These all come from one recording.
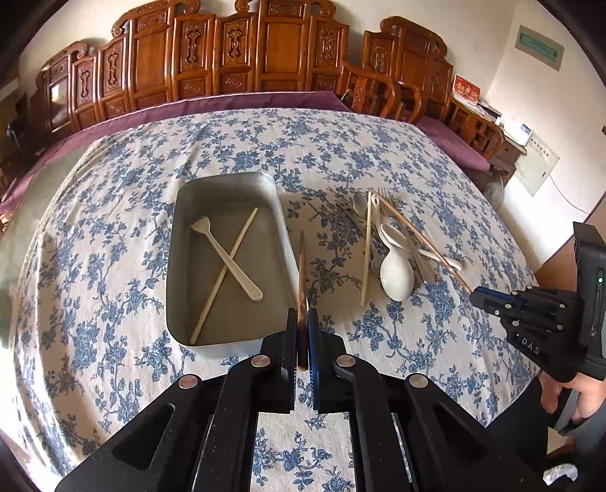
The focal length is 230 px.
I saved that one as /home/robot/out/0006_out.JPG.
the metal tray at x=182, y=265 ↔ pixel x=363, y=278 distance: 209 mm
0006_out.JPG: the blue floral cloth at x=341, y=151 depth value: 443 mm
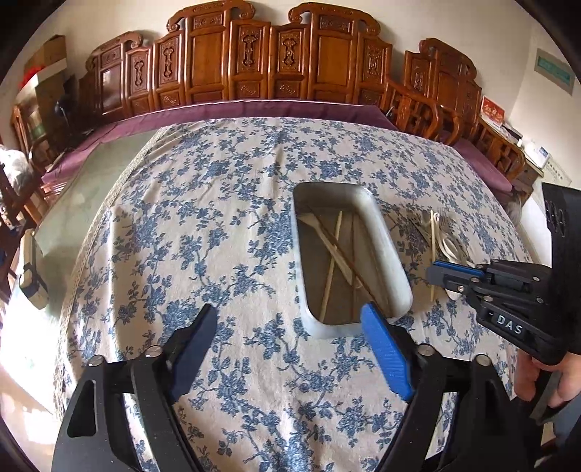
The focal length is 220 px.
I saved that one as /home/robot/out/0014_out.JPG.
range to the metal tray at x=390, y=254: 262 mm
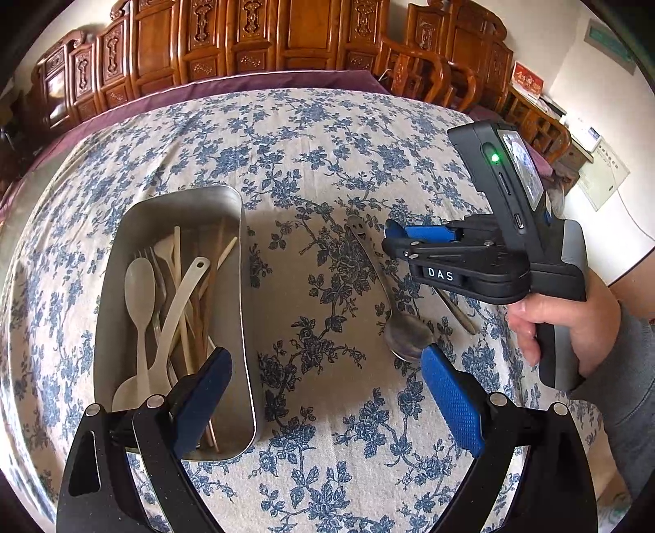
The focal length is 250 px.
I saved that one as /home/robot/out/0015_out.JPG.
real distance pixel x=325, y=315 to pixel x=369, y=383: 67 mm
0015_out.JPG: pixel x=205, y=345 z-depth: 177 mm
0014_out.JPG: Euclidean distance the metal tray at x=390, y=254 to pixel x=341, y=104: 1115 mm
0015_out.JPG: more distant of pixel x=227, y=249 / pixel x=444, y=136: pixel x=444, y=136
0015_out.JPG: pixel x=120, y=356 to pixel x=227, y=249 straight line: 137 mm
